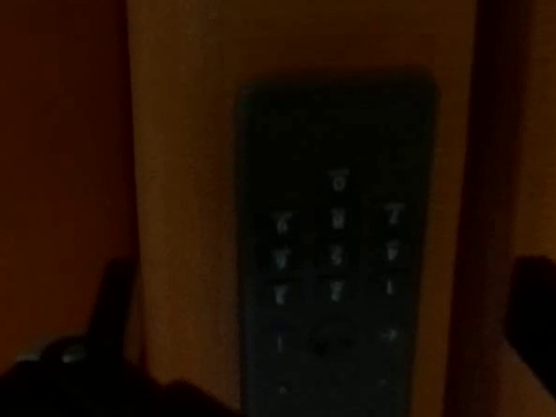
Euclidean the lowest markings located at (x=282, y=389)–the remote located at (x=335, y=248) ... 4.4 cm
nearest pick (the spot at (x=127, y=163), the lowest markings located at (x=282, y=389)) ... the lowest markings located at (x=282, y=389)
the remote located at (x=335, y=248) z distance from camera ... 18.1 cm
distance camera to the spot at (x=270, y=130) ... 16.7 cm
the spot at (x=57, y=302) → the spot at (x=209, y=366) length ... 20.6 cm
